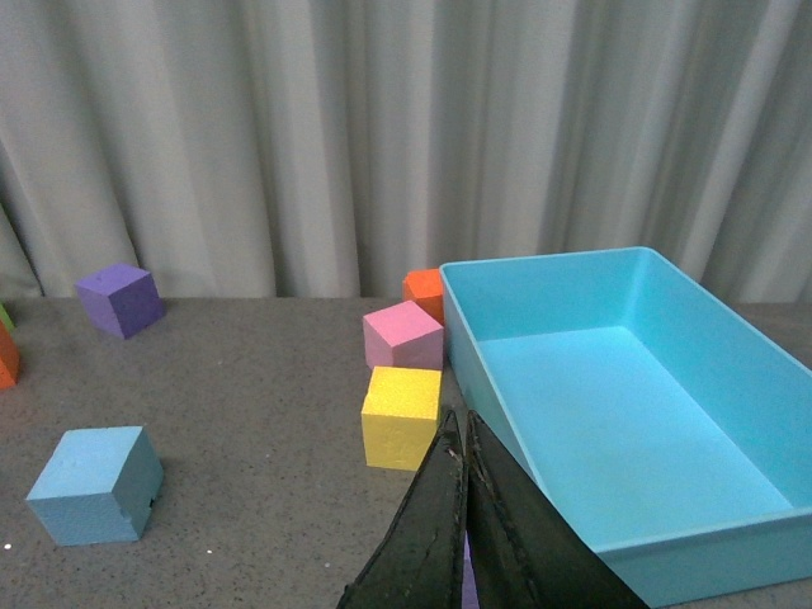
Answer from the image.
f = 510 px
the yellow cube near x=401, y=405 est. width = 5.7 centimetres
